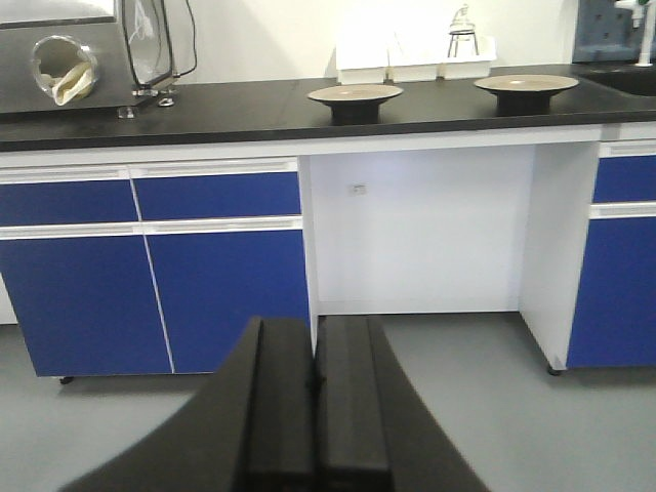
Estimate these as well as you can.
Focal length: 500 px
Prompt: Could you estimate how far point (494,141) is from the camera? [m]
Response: 1.110m

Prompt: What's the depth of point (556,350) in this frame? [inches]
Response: 55.8in

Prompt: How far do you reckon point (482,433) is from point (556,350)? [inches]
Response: 13.5in

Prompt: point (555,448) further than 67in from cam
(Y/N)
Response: N

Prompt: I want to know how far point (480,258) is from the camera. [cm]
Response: 162.8cm

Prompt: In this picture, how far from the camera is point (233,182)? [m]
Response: 1.183m

